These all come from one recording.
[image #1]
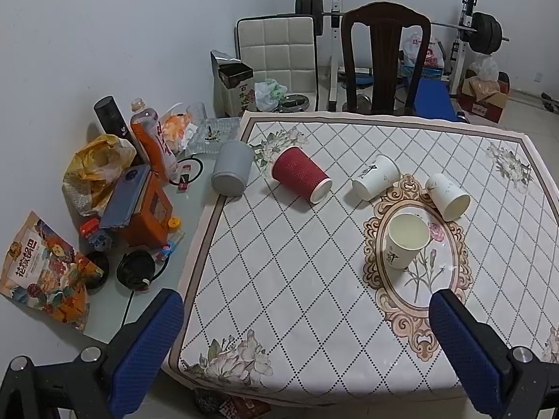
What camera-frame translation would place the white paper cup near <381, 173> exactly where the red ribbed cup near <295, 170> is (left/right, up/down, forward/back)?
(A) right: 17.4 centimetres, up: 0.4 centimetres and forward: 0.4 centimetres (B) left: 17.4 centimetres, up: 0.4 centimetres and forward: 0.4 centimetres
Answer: (B) left: 17.4 centimetres, up: 0.4 centimetres and forward: 0.4 centimetres
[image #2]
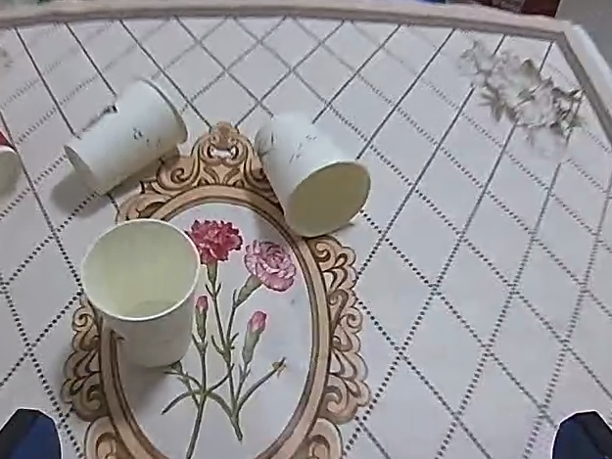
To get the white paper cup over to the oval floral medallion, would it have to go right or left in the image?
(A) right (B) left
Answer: (B) left
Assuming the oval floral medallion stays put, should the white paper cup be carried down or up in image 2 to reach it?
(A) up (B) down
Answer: (B) down
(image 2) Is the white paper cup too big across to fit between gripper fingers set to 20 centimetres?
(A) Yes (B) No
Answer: (B) No
